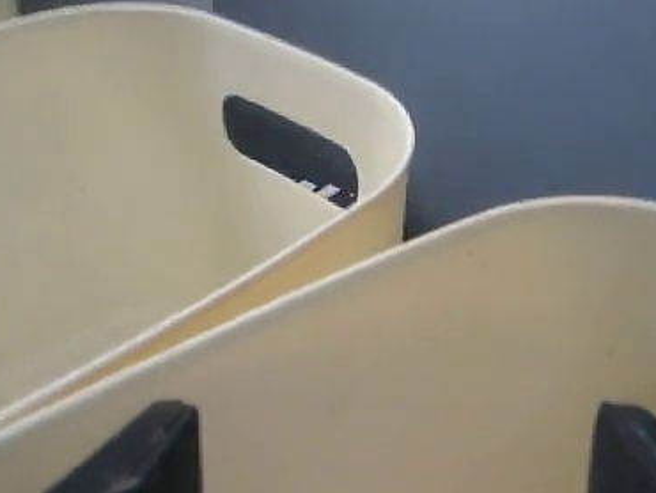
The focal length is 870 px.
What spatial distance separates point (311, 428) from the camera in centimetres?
21.3

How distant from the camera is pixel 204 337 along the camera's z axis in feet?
0.629

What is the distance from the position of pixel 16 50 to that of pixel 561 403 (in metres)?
0.232

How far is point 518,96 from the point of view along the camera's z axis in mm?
730

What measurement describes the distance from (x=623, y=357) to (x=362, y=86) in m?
0.117

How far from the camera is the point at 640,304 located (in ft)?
0.765

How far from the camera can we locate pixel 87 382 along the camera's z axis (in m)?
0.188

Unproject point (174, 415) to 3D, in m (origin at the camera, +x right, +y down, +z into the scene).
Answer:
(-0.019, 0.021, 0.112)

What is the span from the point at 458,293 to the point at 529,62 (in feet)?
1.725

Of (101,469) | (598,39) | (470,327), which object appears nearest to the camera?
(101,469)

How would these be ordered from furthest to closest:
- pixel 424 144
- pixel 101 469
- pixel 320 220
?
pixel 424 144 → pixel 320 220 → pixel 101 469

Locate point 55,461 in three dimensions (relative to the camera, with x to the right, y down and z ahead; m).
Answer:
(-0.054, 0.043, 0.184)

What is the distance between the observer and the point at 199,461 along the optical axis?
0.121 meters

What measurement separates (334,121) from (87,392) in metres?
0.143

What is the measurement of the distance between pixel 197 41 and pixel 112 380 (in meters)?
0.186

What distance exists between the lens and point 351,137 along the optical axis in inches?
11.36

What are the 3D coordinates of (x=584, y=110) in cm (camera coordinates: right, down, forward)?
(20.5, -10.9, 68.4)

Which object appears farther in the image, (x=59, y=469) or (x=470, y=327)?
(x=470, y=327)

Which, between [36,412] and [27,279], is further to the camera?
[27,279]

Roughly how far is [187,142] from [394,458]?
0.591 feet

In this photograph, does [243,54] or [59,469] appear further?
[243,54]

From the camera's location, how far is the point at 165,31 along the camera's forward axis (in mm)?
343

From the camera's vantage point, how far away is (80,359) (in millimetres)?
385
